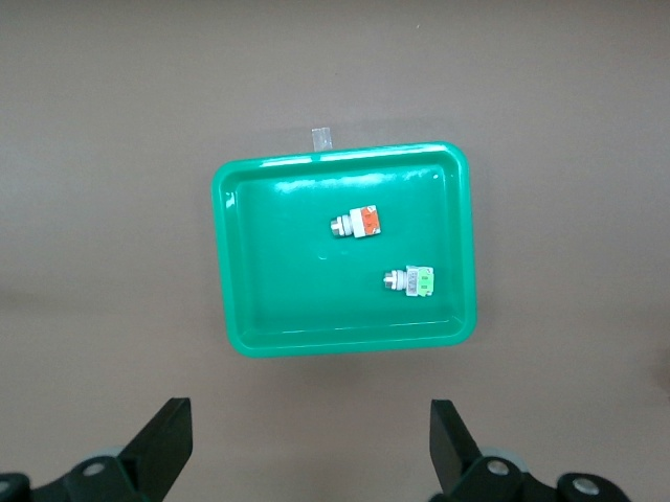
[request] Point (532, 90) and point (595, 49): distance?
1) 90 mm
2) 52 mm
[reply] 1
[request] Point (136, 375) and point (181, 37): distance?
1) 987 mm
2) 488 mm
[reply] 2
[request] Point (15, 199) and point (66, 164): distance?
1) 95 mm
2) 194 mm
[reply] 1
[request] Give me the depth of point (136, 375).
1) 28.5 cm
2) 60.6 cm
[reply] 2
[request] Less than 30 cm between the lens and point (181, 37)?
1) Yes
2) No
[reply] 2
